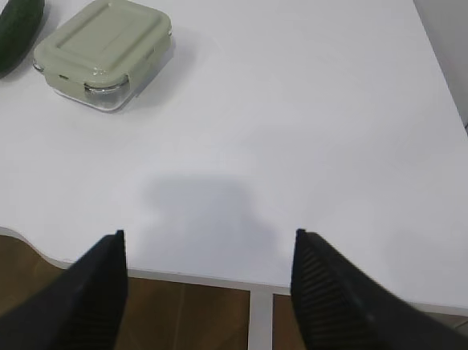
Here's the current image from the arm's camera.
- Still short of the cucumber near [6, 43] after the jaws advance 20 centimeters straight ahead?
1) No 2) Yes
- 2
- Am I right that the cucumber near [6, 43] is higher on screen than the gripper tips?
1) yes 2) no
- 1
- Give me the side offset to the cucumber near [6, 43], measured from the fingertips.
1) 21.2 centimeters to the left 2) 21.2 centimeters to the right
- 1
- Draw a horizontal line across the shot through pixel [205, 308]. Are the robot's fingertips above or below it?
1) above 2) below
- 1
